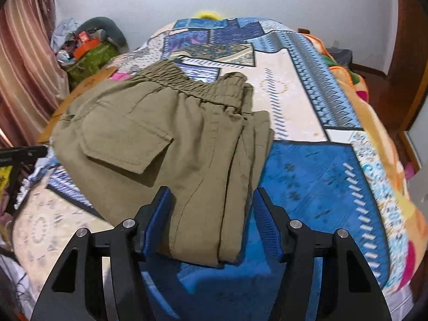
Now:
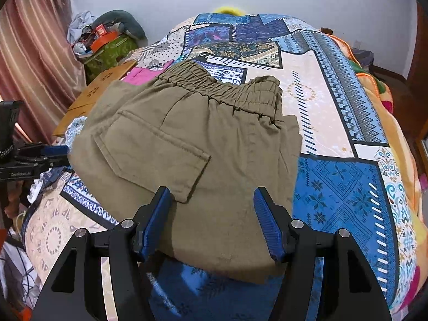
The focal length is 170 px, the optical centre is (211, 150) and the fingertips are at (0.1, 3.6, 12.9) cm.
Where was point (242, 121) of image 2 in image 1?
[208, 111]
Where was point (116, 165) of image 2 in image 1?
[90, 147]
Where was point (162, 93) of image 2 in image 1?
[137, 87]
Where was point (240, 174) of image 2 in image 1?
[202, 157]
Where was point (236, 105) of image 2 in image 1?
[203, 98]
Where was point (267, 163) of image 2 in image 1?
[228, 147]
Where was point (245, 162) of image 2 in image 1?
[206, 147]
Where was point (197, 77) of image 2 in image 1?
[172, 74]
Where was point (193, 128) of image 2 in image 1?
[162, 116]
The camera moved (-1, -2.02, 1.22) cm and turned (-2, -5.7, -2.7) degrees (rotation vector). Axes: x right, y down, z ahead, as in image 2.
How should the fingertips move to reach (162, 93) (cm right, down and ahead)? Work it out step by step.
Same point in image 1: (137, 87)
Lens distortion: too large to triangulate
Estimated depth ≈ 17.4 cm
Right of the camera ≈ -5.3 cm
Down from the camera ≈ -6.2 cm
From the fingertips = (right, down, depth) - fingertips = (-5.3, -6.2, 17.4) - (0.1, 3.6, 12.9) = (-5.4, -9.8, 4.5) cm
Would closing now pinch that exact spot? no
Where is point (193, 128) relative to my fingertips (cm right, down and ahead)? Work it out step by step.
Same point in image 1: (162, 116)
Lens distortion: small
Without the rotation = (162, 116) rotated by (2, 5.7, 2.7) degrees = (181, 109)
Shift in y = 109 - 128 = -19 px
Pixels from centre = 109 - 150 = -41 px
Depth = (focal length × move down - pixels from centre × move ahead) / shift = (170 × (-2.02) - (-41) × 1.22) / (-19) = (-343.4 - (-50.02)) / (-19) = -293.38 / (-19) = 15.4 cm
Right of the camera = (x - centre x) × depth / focal length = (193 - 211) × 15.4 / 170 = -1.6 cm
Down from the camera = (y - centre y) × depth / focal length = (128 - 150) × 15.4 / 170 = -2.0 cm
From the fingertips = (right, down, depth) - fingertips = (-1.6, -2.0, 15.4) - (0.1, 3.6, 12.9) = (-1.7, -5.6, 2.5) cm
Would closing now pinch that exact spot? no
